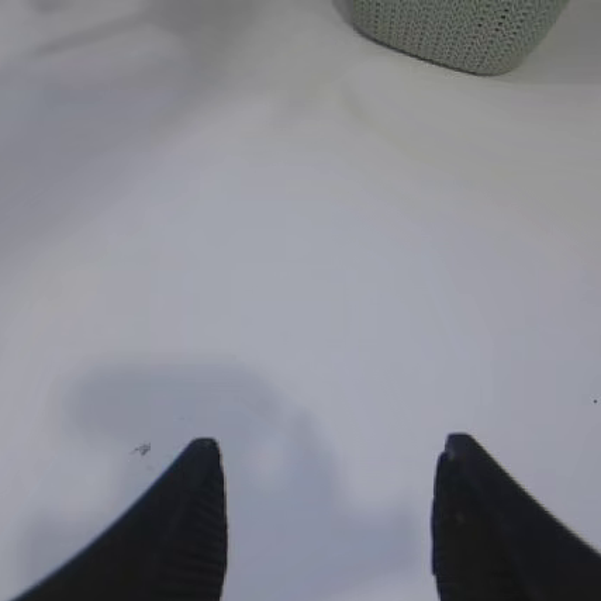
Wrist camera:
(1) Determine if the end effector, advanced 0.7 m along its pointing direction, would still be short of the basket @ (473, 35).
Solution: No
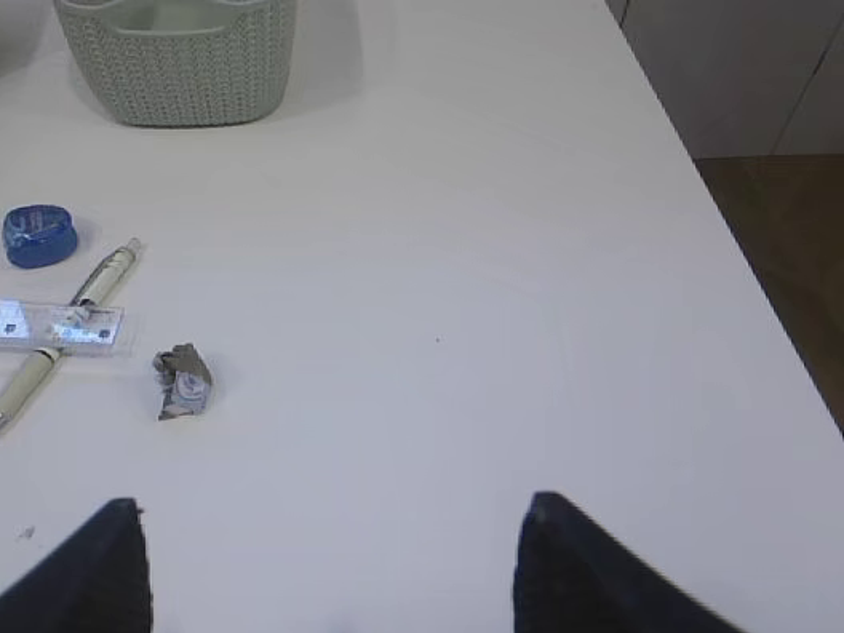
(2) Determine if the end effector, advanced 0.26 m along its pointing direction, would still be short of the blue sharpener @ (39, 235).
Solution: Yes
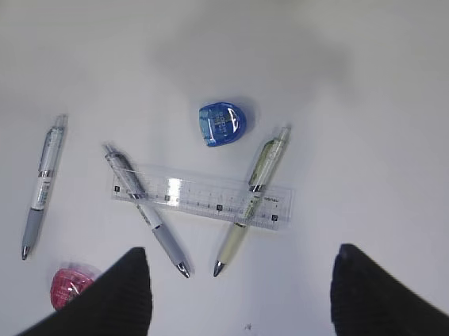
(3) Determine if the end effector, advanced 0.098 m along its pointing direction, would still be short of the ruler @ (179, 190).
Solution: Yes
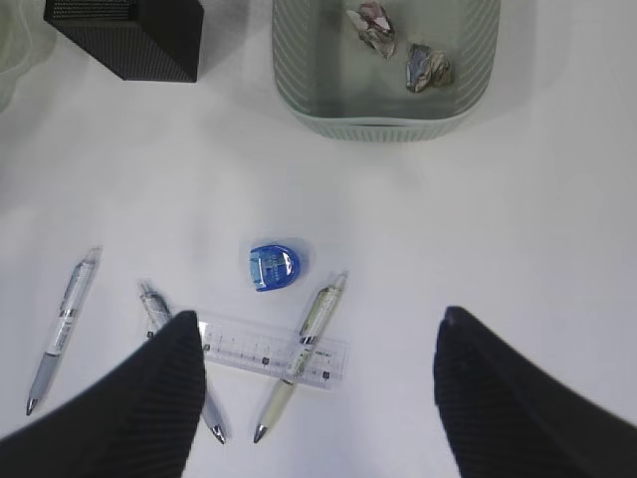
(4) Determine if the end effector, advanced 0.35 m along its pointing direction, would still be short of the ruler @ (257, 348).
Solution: No
